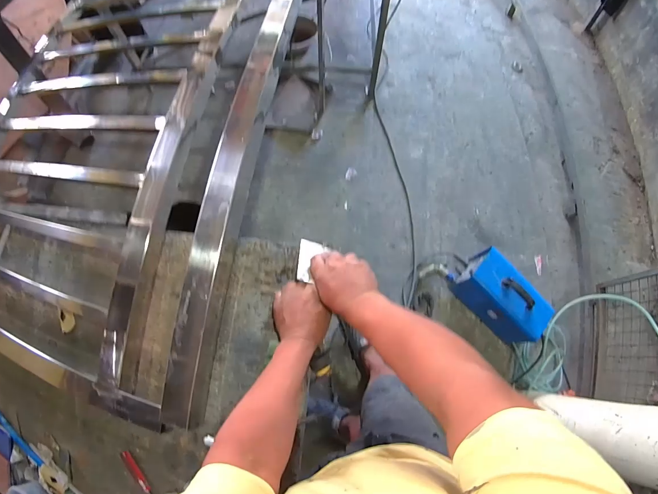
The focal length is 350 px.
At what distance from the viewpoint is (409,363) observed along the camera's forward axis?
36.8cm

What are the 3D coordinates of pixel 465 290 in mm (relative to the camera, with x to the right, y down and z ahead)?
(531, 176, 1298)

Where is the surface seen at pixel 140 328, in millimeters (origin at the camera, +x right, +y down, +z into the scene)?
(-331, 151, 550)

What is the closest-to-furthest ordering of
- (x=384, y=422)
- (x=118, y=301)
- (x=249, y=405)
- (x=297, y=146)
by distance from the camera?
(x=249, y=405), (x=118, y=301), (x=384, y=422), (x=297, y=146)

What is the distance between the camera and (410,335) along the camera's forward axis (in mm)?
390

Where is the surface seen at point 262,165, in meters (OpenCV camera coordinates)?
(-0.273, -0.333, 1.407)

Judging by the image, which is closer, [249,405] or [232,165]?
[249,405]

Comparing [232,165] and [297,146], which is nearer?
[232,165]

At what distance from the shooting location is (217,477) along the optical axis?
0.945 ft

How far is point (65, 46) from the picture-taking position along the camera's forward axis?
1403 millimetres

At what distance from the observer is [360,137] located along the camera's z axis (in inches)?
58.33

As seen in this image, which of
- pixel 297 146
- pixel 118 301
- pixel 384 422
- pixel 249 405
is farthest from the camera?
pixel 297 146

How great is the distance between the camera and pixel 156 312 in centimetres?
57.9

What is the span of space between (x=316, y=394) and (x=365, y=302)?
849 millimetres

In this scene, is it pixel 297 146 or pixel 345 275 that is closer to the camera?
pixel 345 275

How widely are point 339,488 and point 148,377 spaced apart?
40.8cm

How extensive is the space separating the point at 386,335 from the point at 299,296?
0.568 feet

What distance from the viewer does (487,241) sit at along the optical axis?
1384 millimetres

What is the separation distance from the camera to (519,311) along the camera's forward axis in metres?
1.110

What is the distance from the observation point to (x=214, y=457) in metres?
0.328

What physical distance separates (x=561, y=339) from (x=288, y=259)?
1.406 meters

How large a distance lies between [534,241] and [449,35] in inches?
47.24

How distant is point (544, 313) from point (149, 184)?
1.283m
